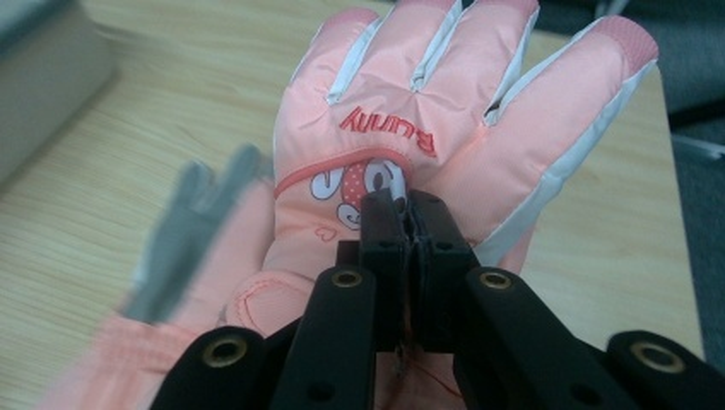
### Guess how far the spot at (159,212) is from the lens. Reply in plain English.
The spot at (159,212) is at a depth of 10.9in.

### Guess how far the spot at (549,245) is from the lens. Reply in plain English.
The spot at (549,245) is at a depth of 10.6in.

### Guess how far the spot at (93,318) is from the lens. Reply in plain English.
The spot at (93,318) is at a depth of 9.3in.

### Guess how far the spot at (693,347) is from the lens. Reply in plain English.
The spot at (693,347) is at a depth of 9.2in.

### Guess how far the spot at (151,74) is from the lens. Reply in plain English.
The spot at (151,74) is at a depth of 14.1in.

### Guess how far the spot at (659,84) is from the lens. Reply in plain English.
The spot at (659,84) is at a depth of 14.3in.

